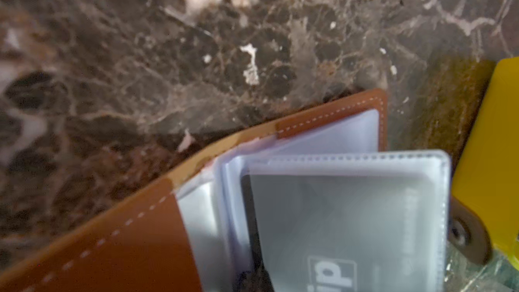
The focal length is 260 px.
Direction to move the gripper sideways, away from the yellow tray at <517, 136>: left.
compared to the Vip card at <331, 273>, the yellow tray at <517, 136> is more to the right in this shot.
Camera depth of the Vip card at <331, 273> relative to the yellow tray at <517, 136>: closer.
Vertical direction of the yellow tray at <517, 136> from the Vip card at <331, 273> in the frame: up
